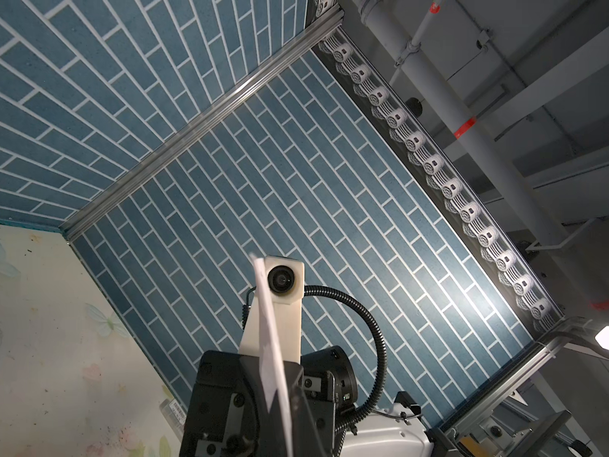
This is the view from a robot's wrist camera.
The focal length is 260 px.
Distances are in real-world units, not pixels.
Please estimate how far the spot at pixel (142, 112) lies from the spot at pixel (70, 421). They're about 56.9 centimeters apart.
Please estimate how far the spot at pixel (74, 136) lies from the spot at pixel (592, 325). They're about 125.5 centimeters apart.
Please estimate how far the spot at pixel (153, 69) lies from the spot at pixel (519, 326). They're about 109.6 centimeters apart.
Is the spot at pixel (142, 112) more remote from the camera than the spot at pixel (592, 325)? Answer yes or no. no
